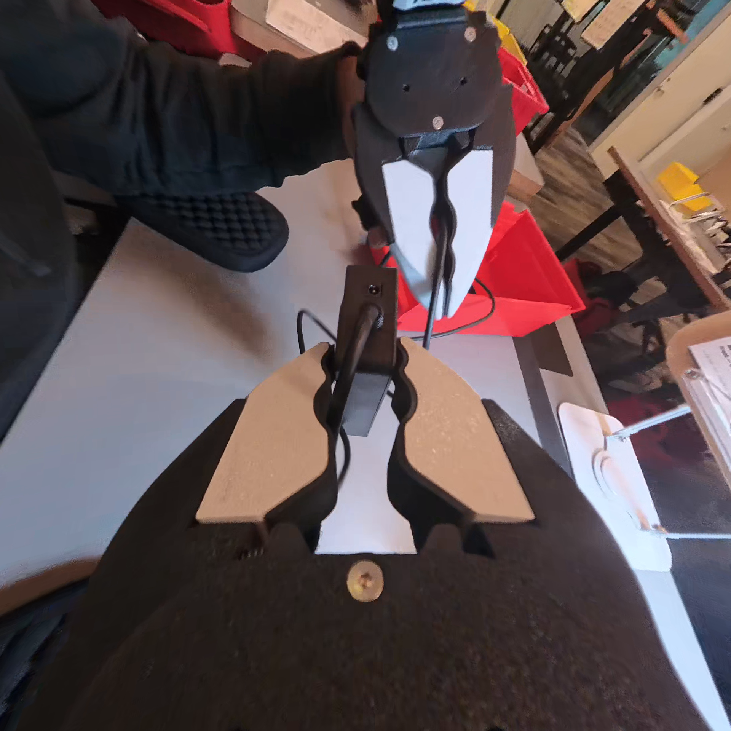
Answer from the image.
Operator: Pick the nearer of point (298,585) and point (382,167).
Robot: point (298,585)
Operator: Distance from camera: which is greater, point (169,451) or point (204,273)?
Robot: point (204,273)
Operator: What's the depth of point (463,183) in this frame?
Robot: 6.8 inches
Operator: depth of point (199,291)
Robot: 13.0 inches
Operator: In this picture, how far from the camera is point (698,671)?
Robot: 14.9 inches
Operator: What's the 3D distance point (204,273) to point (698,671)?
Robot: 29.9 inches
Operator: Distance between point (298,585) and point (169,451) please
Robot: 10.2 inches
